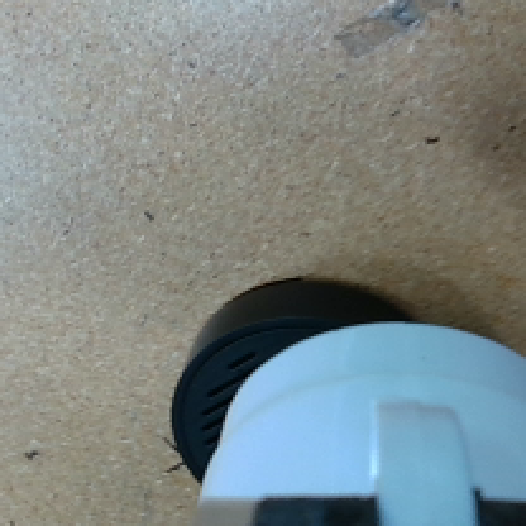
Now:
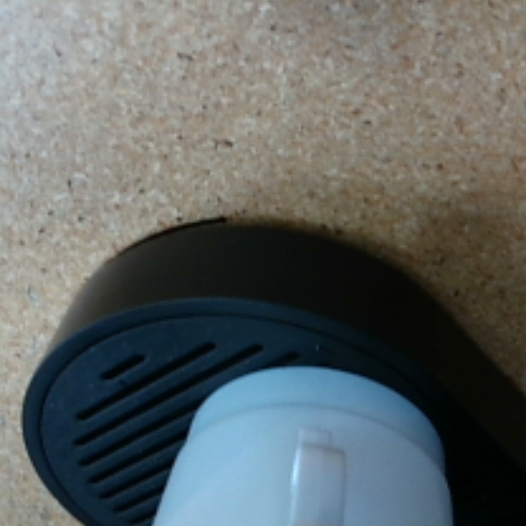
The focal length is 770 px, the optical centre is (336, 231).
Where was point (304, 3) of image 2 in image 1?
[356, 162]
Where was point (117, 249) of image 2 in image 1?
[233, 296]
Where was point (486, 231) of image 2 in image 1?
[453, 289]
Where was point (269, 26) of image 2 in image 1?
[336, 173]
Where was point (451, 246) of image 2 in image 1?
[432, 298]
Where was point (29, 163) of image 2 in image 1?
[191, 242]
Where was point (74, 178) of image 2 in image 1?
[216, 252]
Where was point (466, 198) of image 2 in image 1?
[441, 269]
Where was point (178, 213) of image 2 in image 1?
[273, 274]
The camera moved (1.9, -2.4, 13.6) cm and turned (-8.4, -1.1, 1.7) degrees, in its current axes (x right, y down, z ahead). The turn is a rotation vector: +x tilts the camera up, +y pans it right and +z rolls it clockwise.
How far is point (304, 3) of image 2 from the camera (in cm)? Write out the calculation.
Same point in image 1: (356, 162)
Lens distortion: small
Corrected for the turn = (356, 162) rotated by (8.4, 1.1, -1.7) degrees = (368, 45)
Shift in x = 368 - 304 = 64 px
Pixels from centre = 368 - 336 = 32 px
Depth = (focal length * move right - pixels from centre * move ahead) / shift = (770 * 1.9 - 32 * 13.6) / 64 = (1463 - 435.2) / 64 = 1027.8 / 64 = 16.1 cm
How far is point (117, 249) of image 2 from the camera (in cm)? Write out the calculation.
Same point in image 1: (233, 296)
Lens distortion: small
Corrected for the turn = (233, 296) rotated by (8.4, 1.1, -1.7) degrees = (249, 186)
Shift in x = 249 - 117 = 132 px
Pixels from centre = 249 - 336 = -87 px
Depth = (focal length * move right - pixels from centre * move ahead) / shift = (770 * 1.9 - (-87) * 13.6) / 132 = (1463 - (-1183.2)) / 132 = 2646.2 / 132 = 20.0 cm
